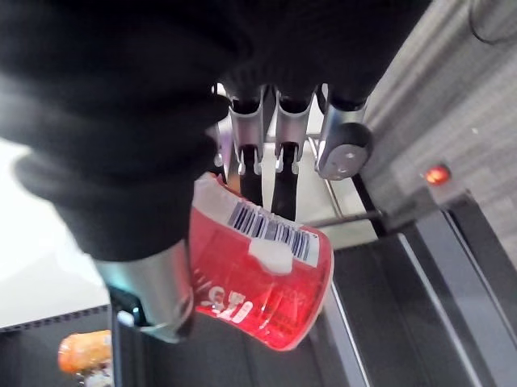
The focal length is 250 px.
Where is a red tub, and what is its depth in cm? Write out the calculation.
Pixel: (258, 274)
Edge pixels: (221, 320), (274, 215)
Apparent size = sqrt((274 - 221)**2 + (320 - 215)**2) = 118 px
True size ~ 5.0 cm
Depth = focal length * true size / apparent size = 250 * 5.0 / 118 = 10.6 cm
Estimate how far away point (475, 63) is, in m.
0.669
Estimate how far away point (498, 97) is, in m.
0.647
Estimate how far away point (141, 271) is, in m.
0.065
